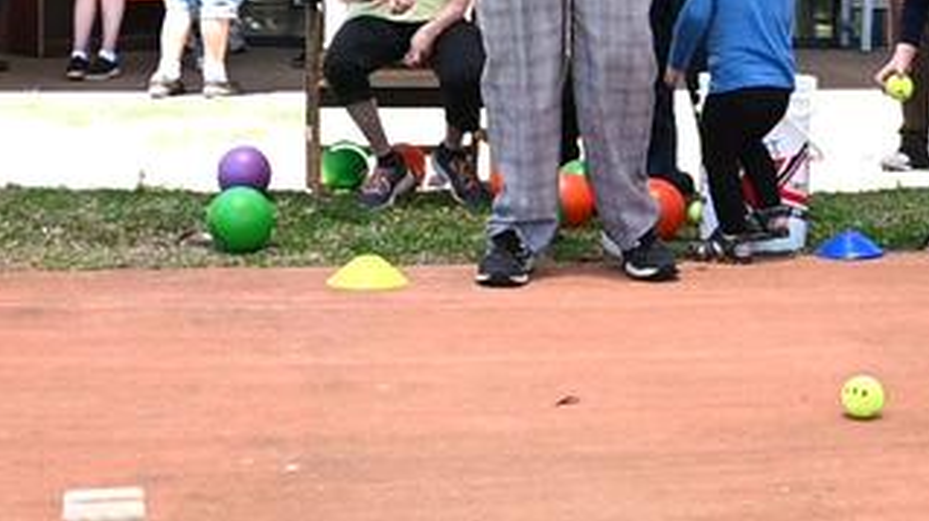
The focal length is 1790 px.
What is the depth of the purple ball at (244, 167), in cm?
594.5
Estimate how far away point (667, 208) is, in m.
5.523
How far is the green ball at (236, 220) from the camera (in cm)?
516.0
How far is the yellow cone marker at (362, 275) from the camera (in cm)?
475.0
